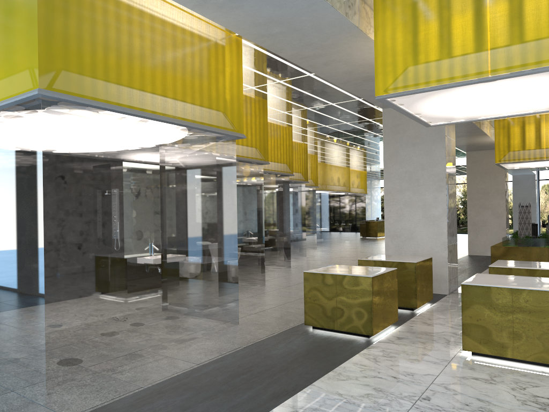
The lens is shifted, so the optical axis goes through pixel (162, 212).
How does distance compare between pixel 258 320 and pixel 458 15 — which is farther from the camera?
pixel 258 320

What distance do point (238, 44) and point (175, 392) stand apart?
6.89 m

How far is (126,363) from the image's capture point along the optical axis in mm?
7049

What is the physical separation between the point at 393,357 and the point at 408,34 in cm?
506

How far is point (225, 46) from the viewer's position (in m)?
9.07

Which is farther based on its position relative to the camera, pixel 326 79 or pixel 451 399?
pixel 326 79

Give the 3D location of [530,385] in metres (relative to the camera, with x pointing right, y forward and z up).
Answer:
(4.78, 5.97, -2.25)

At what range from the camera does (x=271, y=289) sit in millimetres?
13802

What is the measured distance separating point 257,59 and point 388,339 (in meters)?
6.63

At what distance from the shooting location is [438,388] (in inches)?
233

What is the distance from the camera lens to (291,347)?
25.5 ft

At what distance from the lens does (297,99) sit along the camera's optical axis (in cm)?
1453

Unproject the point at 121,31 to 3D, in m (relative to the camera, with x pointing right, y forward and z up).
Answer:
(-0.63, 6.98, 2.76)

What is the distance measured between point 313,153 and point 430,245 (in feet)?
51.0

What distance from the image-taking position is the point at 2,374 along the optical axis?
21.9ft

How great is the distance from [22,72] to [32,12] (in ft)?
2.52

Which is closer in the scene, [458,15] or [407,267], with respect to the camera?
[458,15]

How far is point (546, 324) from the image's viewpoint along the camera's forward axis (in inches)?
256

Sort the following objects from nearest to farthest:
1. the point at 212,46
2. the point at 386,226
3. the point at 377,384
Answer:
the point at 377,384
the point at 212,46
the point at 386,226

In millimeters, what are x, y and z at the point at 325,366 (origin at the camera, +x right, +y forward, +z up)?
(2400, 6810, -2286)

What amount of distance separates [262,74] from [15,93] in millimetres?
7557

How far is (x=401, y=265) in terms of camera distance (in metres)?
10.5

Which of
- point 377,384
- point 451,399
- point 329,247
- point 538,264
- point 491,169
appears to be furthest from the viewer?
point 329,247
